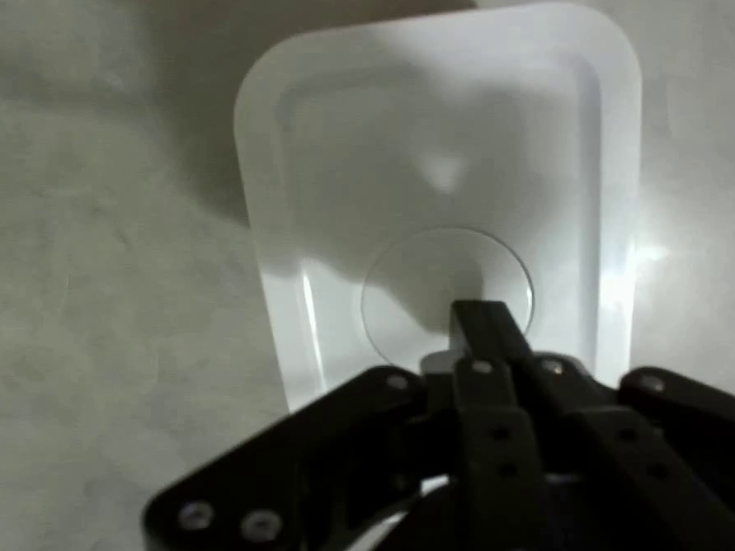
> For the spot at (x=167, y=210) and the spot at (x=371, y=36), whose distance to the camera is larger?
the spot at (x=167, y=210)
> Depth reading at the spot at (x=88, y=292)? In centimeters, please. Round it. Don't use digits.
thirty-seven centimetres
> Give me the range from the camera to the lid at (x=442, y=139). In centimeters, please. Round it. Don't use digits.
sixteen centimetres
